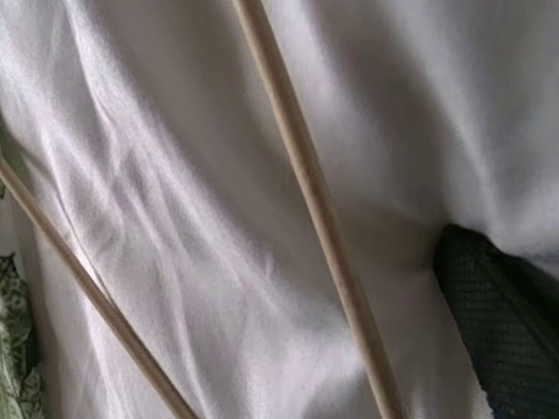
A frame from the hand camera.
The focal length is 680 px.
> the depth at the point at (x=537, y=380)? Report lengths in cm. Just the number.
9.0
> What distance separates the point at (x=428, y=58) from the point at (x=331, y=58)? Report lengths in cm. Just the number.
1.5
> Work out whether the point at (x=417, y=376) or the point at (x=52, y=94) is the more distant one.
point at (x=52, y=94)
